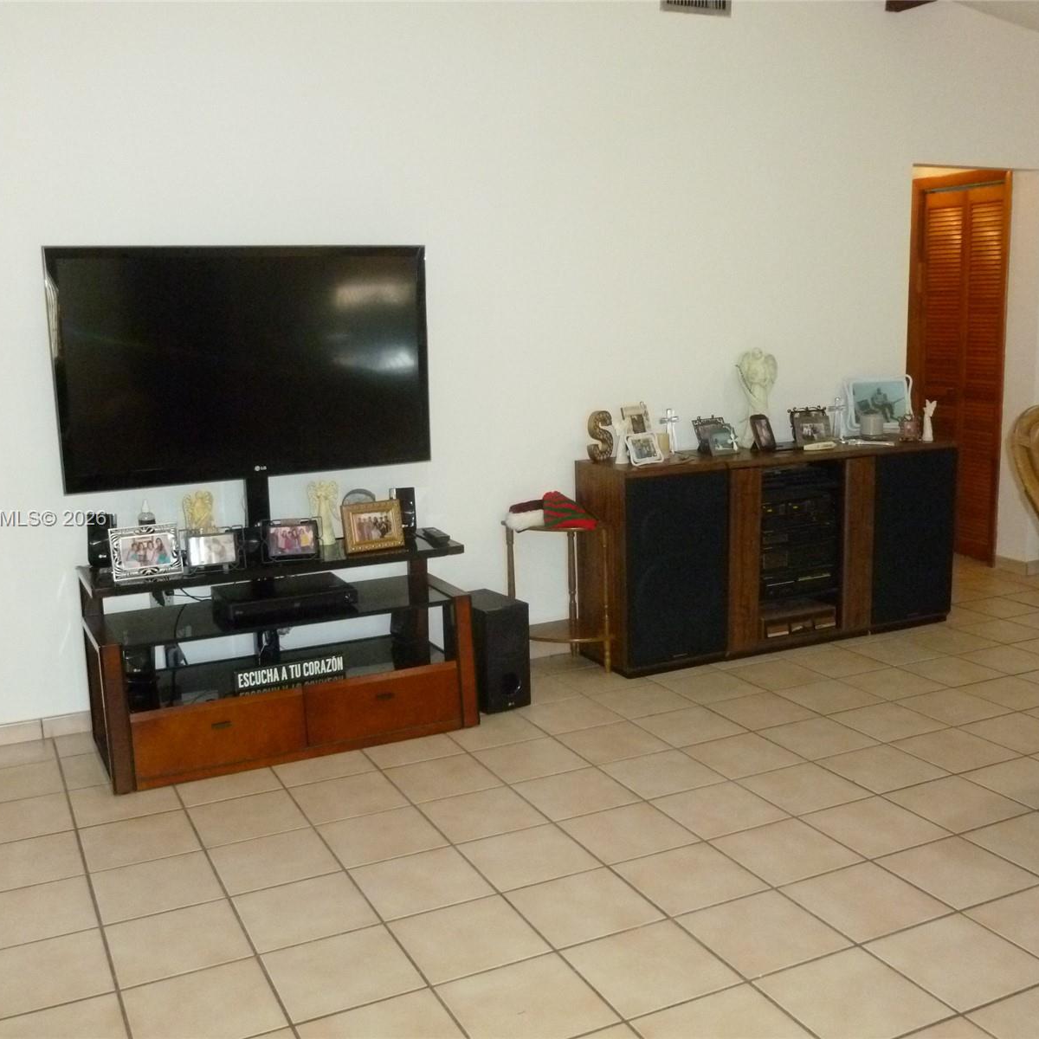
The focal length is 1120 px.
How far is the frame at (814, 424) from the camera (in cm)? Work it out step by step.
Opposite edges: (791, 429), (831, 422)
Real span ≈ 18.8 cm
Span in the image = sqrt((831 - 791)^2 + (429 - 422)^2) = 41 px
Distance from the camera = focal length * real span / span in the image = 1120 * 18.8 / 41 = 513.6 cm
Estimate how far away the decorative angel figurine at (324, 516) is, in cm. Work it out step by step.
Opposite edges: (322, 479), (324, 545)
Real span ≈ 24.0 cm
Span in the image = sqrt((324 - 322)^2 + (545 - 479)^2) = 66 px
Distance from the camera = focal length * real span / span in the image = 1120 * 24.0 / 66 = 407.3 cm
